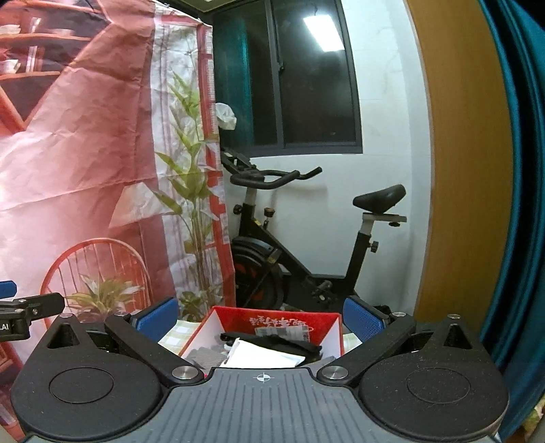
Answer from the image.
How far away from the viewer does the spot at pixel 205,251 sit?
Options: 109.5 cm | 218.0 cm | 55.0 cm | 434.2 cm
109.5 cm

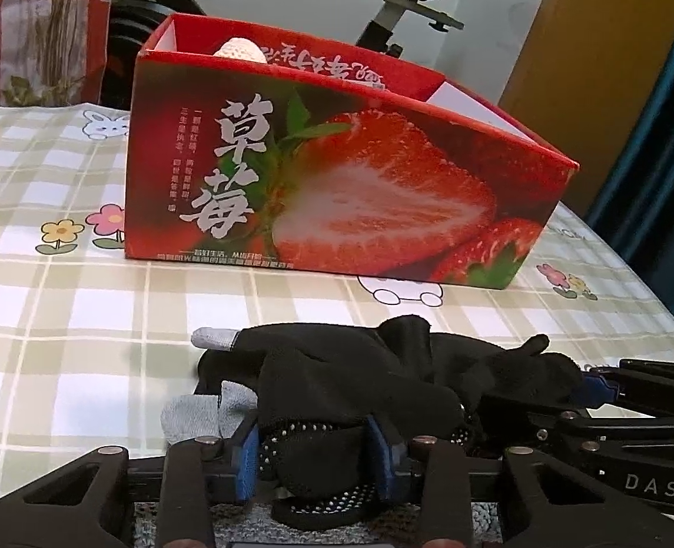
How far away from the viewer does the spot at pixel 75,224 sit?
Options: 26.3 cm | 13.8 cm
26.3 cm

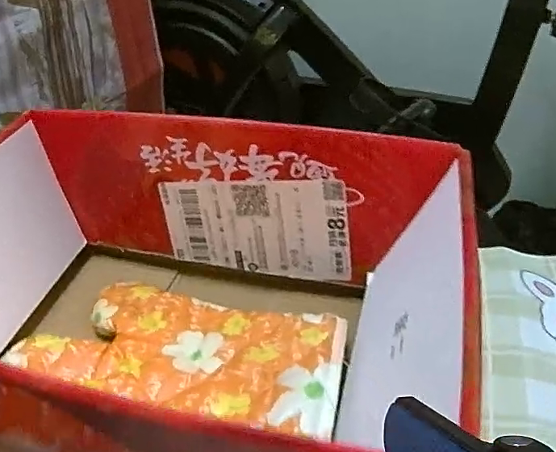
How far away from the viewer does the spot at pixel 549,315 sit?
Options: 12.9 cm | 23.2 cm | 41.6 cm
41.6 cm

